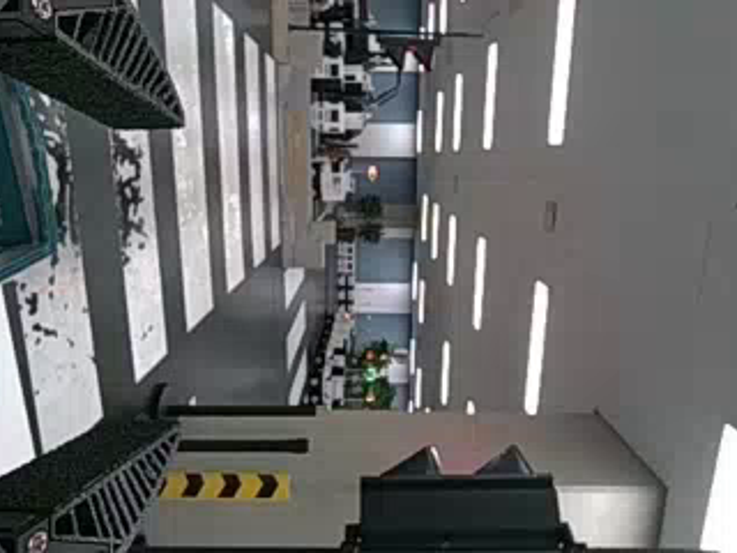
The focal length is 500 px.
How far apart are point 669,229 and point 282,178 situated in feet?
16.296

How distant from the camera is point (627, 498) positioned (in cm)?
250.5

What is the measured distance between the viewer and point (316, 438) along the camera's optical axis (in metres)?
2.962

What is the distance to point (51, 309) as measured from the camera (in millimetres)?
1872

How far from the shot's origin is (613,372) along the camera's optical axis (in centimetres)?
304.5

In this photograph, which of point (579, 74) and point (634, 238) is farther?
point (579, 74)

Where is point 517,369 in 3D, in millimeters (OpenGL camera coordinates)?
(1469, -925, -4940)

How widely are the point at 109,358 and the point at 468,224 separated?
5921mm

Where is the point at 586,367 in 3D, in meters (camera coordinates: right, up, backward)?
(1.499, -0.628, -3.429)

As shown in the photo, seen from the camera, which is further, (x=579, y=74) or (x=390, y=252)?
(x=390, y=252)

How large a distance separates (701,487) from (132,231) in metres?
2.943

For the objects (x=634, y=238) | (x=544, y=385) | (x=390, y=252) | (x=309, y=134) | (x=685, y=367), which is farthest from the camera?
(x=390, y=252)

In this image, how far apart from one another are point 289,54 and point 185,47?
3299 millimetres

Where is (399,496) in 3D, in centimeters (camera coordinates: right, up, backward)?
(11.2, -79.6, -180.2)

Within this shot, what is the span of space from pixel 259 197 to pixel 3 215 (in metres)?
4.980

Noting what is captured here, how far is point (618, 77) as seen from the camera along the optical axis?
9.907 ft

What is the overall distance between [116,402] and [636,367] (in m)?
2.724

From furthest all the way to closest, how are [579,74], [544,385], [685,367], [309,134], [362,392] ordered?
[362,392], [309,134], [544,385], [579,74], [685,367]

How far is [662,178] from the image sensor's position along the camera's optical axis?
8.337 feet

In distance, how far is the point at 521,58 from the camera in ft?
16.152

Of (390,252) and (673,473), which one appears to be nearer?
(673,473)

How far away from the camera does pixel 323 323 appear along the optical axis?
40.468ft

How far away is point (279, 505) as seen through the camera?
2.543m
